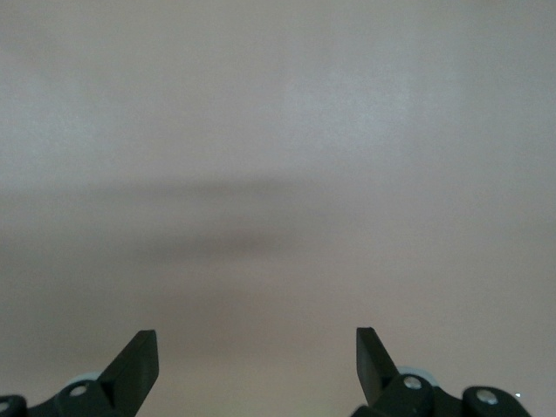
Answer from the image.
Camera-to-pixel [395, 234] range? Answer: Close to 0.571 meters.
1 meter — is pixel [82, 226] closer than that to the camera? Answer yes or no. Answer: yes
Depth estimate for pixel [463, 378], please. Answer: Pixel [463, 378] sits about 0.615 meters away.
